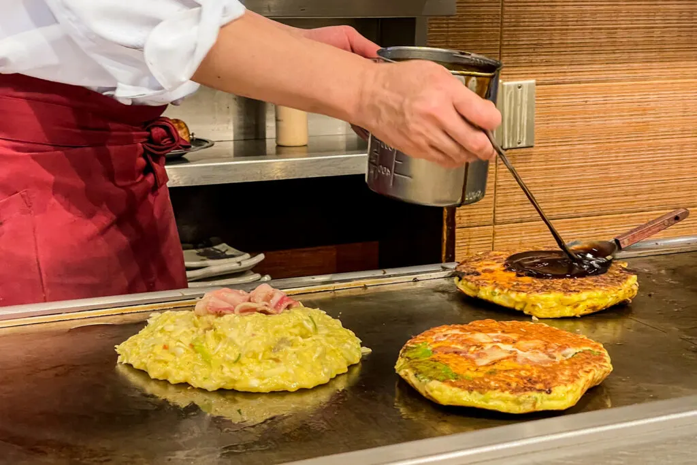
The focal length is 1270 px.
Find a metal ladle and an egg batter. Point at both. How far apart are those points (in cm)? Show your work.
Metal ladle: pixel (532, 200), depth ≈ 114.0 cm
Egg batter: pixel (243, 349), depth ≈ 104.8 cm
Offset in the image plane ≈ 28.2 cm
Depth offset = 114.0 - 104.8 = 9.2 cm
Total distance = √(offset in the image plane² + depth offset²) = √(28.2² + 9.2²) = 29.7 cm
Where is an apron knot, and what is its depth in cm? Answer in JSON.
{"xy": [162, 146], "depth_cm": 130.4}
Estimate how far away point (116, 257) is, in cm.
127.2
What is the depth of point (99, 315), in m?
1.18
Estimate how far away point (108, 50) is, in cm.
102.0
